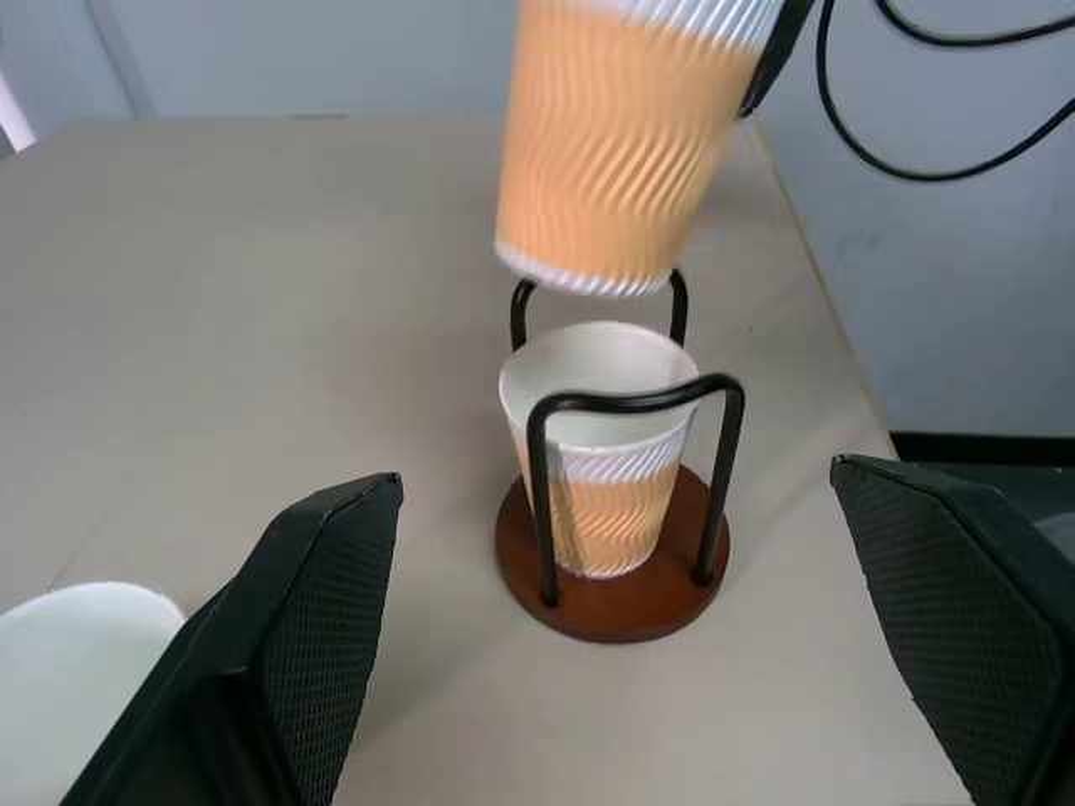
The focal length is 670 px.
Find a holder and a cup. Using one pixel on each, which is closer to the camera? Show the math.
Holder: at (640, 605), depth ≈ 27.2 cm
Cup: at (629, 88), depth ≈ 16.6 cm
Compare the depths: 16.6 < 27.2
Closer to the camera: cup
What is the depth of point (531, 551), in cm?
29.1
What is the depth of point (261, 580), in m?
0.067
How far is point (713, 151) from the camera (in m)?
0.186
